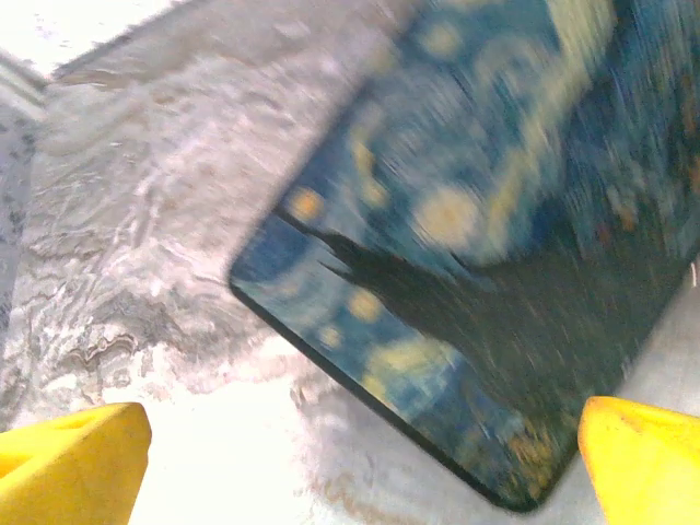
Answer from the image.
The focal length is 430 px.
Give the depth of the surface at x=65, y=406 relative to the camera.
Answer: roughly 0.353 m
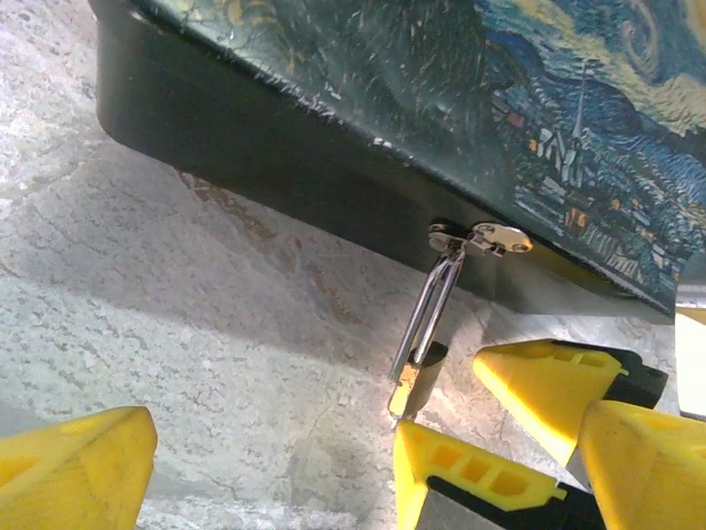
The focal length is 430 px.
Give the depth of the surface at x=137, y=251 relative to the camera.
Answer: roughly 0.151 m
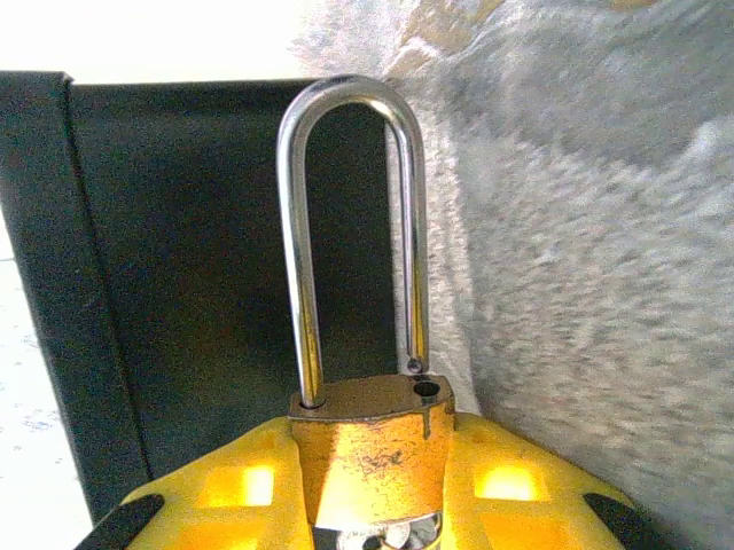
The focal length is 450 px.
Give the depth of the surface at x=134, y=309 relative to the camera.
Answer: roughly 0.105 m
